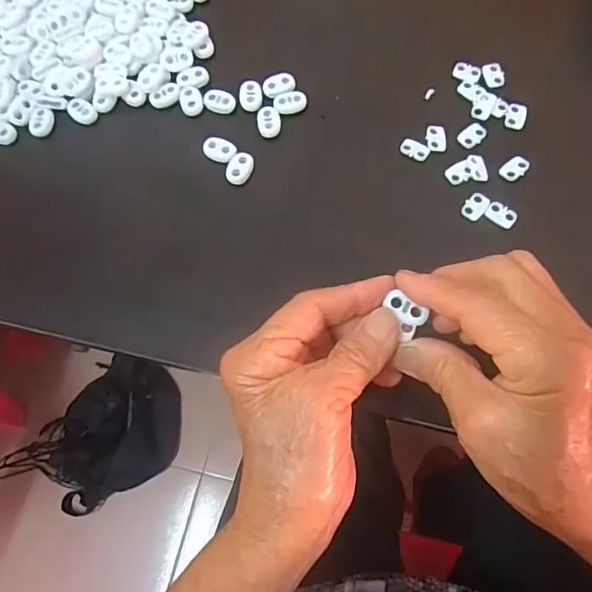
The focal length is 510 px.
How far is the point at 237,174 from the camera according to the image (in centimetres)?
33.8

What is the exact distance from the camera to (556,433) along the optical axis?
0.193 m

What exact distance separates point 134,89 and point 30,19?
9.8 cm

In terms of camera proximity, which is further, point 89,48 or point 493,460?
point 89,48

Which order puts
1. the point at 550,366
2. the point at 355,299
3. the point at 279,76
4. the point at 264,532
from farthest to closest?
the point at 279,76 > the point at 355,299 > the point at 264,532 > the point at 550,366

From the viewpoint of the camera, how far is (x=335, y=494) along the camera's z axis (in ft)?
0.708

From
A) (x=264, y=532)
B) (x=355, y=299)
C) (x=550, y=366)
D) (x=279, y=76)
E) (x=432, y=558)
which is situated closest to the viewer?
(x=550, y=366)

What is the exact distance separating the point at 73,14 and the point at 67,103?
0.073m

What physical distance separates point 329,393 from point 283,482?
40 millimetres

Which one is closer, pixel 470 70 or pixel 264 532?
pixel 264 532

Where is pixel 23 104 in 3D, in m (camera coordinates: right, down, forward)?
(-0.188, -0.132, 0.365)

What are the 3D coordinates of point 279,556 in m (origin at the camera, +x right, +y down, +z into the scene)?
(-0.007, 0.108, 0.212)

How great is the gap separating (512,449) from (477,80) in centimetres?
26.4

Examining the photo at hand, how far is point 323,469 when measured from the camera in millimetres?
210

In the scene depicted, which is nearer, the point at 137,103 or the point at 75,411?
the point at 137,103

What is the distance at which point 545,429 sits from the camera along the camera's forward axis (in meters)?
0.194

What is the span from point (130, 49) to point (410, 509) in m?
0.665

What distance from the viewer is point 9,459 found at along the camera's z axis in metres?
0.954

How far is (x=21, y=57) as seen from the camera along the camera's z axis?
1.231 feet

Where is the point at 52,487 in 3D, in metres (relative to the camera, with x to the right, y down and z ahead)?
(-0.484, 0.381, 1.034)

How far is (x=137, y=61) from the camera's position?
366 millimetres

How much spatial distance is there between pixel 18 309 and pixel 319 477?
1.054 feet

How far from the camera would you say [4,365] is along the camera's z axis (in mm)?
994
